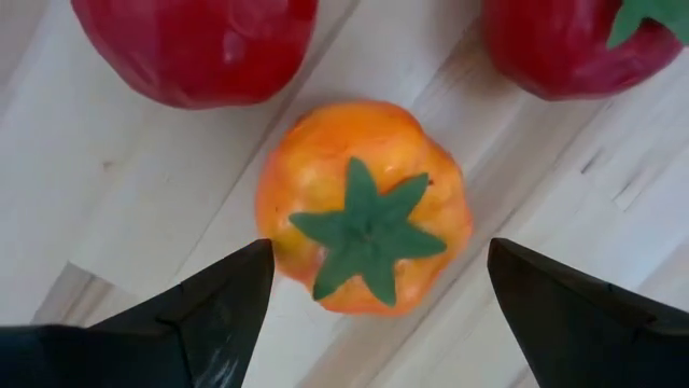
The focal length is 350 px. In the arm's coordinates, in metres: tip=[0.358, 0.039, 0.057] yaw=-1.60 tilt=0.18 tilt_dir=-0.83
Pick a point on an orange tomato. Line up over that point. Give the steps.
Orange tomato: at (365, 205)
Spot straight below the gripper: (382, 256)
Error right in the image ≈ -0.005 m
Error up in the image ≈ 0.017 m
Image right, in the arm's axes = (cos(yaw), sin(yaw)) = (cos(-1.60), sin(-1.60)) = (-0.029, -1.000)
Image up, in the arm's axes = (-sin(yaw), cos(yaw)) = (1.000, -0.029)
Move = error right × image right + error up × image up = -0.005 × (-0.029, -1.000) + 0.017 × (1.000, -0.029) = (0.017, 0.005) m
Target = tip + move = (0.358, 0.039) + (0.017, 0.005) = (0.375, 0.044) m
Length of the move = √(0.017² + 0.005²) = 0.018 m
Lined up before moving (within 0.02 m)? 0.018 < 0.02, so yes
